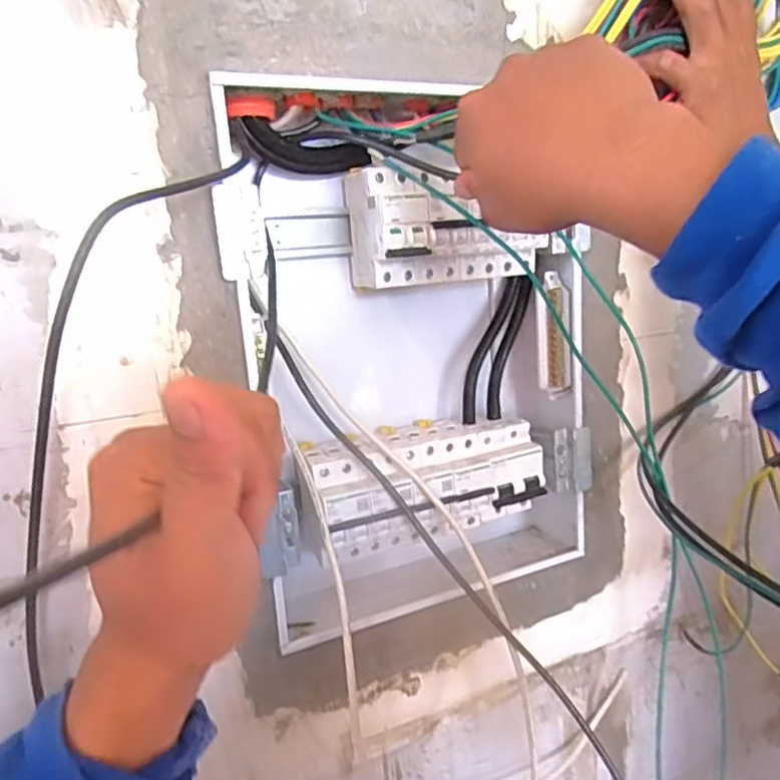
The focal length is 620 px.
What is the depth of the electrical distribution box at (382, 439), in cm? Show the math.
Edges: (324, 76), (404, 616)
True size ≈ 43.9 cm
Apparent size = √((404 − 324)² + (616 − 76)²) = 546 px
Distance = focal length × true size / apparent size = 620 × 43.9 / 546 = 49.8 cm
